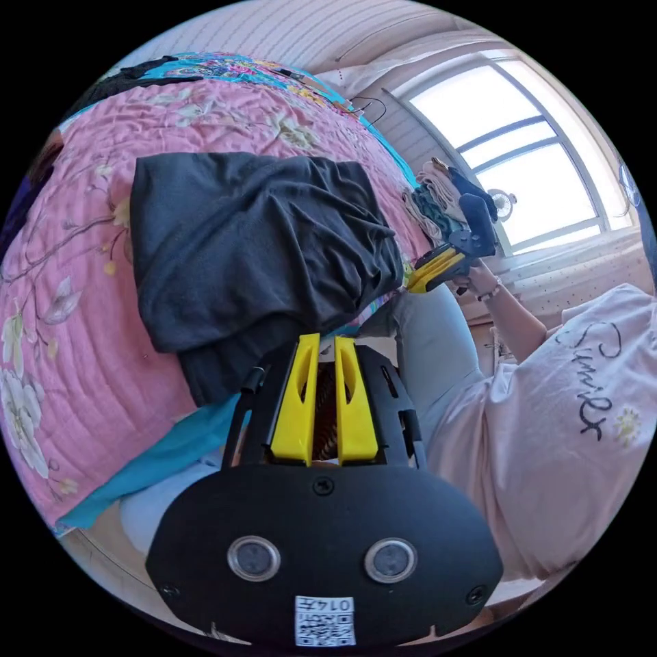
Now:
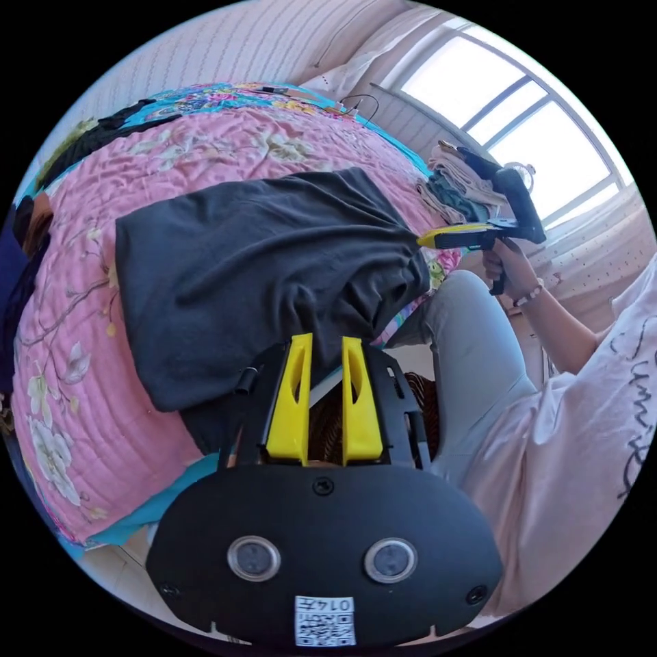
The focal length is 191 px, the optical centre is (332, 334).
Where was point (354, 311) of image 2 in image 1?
[342, 289]
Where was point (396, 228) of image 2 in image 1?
[382, 227]
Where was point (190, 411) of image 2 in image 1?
[190, 354]
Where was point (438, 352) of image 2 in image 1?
[402, 342]
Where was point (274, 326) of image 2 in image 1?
[275, 287]
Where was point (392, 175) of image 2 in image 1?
[383, 180]
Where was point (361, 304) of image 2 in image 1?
[348, 285]
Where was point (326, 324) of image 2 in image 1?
[318, 297]
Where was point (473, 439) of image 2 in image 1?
[433, 412]
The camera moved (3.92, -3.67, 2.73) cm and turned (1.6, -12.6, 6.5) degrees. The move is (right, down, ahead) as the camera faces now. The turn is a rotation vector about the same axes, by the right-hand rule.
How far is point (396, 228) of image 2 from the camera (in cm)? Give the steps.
Same point in image 1: (382, 227)
Lens distortion: too large to triangulate
Depth by eye ~ 32.3 cm
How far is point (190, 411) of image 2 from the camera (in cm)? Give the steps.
Same point in image 1: (190, 354)
Lens distortion: too large to triangulate
Depth by eye ~ 14.1 cm
